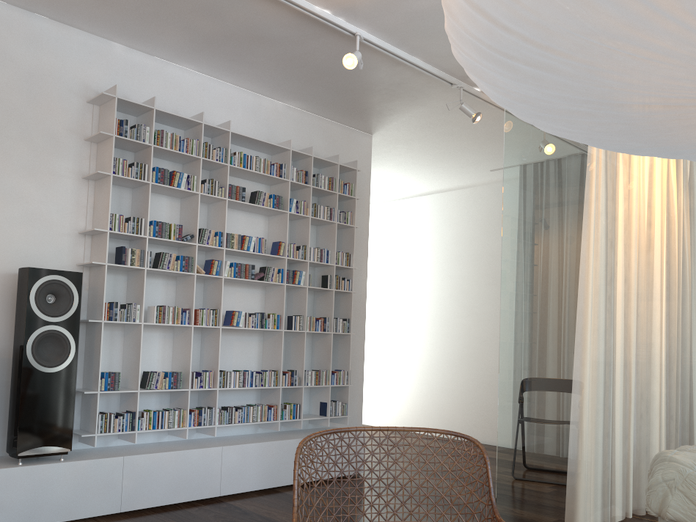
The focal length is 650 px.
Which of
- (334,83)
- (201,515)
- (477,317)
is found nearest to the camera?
(201,515)

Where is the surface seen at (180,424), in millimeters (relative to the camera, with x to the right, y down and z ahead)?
(-1038, 1013, 3962)

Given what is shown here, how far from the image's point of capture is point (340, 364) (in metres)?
5.05

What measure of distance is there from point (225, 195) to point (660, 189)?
8.93 ft

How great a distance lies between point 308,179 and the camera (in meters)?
4.86

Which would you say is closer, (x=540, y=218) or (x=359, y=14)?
(x=540, y=218)

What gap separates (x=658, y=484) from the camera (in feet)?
7.63

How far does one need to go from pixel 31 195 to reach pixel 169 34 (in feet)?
4.05

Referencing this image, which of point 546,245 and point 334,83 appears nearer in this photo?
point 546,245

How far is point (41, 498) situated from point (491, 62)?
10.3ft

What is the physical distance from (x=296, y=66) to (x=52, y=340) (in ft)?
7.45

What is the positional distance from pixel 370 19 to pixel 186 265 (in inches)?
71.4

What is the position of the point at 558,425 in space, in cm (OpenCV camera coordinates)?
(87, 68, 263)

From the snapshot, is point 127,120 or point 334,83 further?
point 334,83

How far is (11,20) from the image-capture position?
3677 millimetres

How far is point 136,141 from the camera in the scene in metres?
3.89

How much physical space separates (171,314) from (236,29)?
1728 mm

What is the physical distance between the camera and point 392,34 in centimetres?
384

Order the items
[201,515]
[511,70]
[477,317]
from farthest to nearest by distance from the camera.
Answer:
1. [477,317]
2. [201,515]
3. [511,70]

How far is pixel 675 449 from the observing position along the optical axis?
2.30 meters

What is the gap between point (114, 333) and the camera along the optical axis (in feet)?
12.9

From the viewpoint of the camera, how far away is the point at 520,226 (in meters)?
2.88

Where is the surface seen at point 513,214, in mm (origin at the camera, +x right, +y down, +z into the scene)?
(739, -207, 2917)
